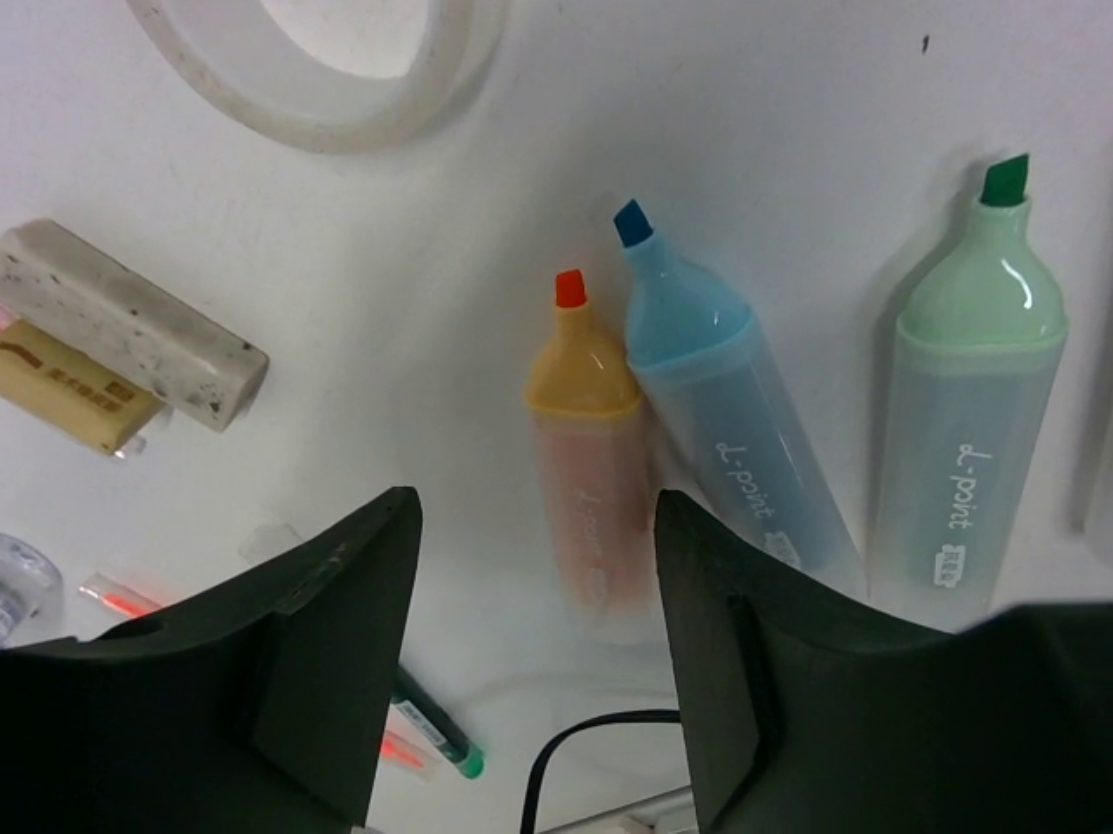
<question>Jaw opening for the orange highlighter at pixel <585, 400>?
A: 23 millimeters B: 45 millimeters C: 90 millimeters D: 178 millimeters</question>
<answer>A: 23 millimeters</answer>
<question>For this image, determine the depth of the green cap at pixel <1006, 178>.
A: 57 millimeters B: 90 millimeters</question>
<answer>B: 90 millimeters</answer>
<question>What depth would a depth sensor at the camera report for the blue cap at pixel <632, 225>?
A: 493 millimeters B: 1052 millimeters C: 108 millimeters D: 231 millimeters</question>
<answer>C: 108 millimeters</answer>
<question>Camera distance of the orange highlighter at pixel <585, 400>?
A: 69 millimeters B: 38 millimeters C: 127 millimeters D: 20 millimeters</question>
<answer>C: 127 millimeters</answer>
